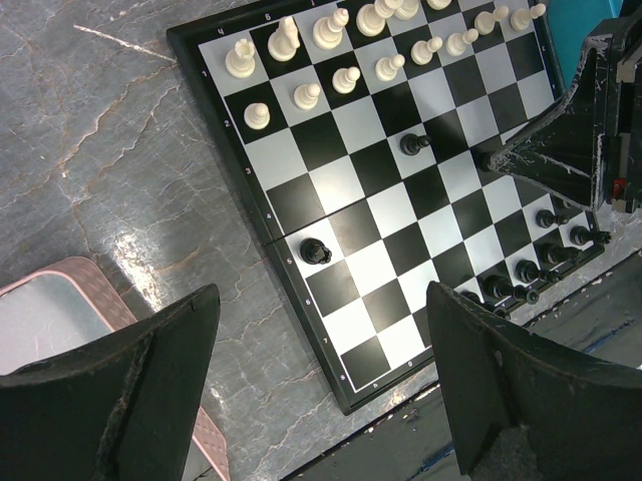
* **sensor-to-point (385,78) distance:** 0.271 m.
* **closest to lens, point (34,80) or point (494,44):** Point (34,80).
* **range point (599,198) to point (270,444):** 0.271 m.
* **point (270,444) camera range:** 0.289 m.
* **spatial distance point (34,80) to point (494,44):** 0.313 m.
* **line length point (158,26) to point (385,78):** 0.149 m.
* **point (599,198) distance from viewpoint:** 0.220 m.
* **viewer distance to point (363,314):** 0.285 m.
